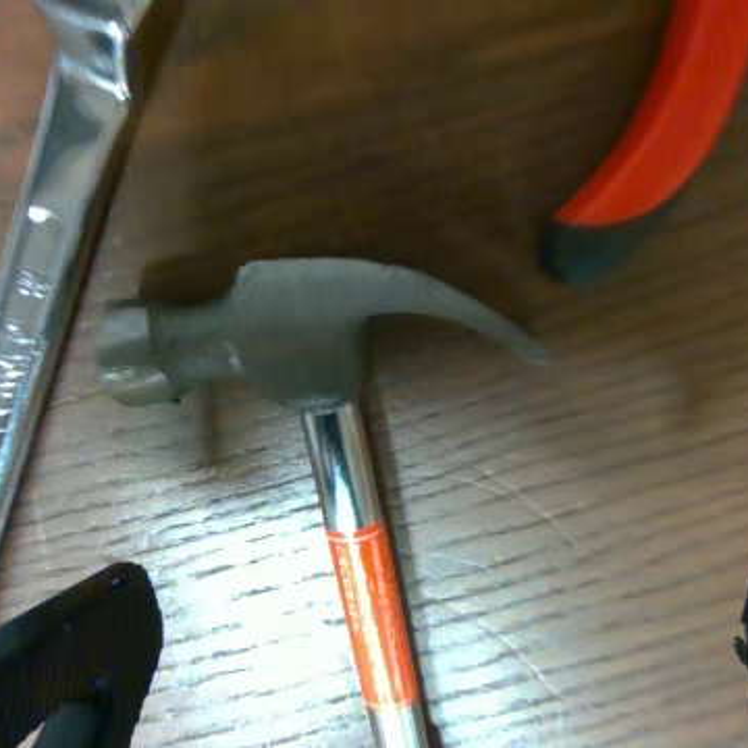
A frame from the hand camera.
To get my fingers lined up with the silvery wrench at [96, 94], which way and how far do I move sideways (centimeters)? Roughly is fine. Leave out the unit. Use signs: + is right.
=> -5
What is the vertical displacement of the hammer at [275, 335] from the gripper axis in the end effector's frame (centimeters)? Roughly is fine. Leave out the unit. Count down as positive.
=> -3
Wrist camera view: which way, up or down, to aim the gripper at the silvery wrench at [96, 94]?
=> up
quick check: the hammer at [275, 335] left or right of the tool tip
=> left
